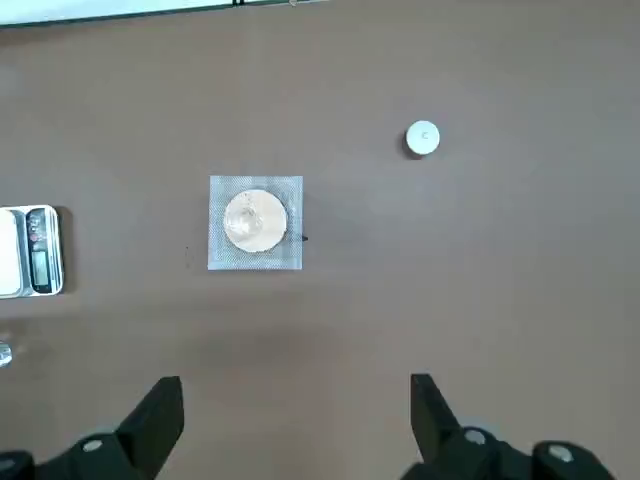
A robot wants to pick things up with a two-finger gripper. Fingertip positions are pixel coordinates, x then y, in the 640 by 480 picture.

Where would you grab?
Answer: [[403, 125], [434, 157]]

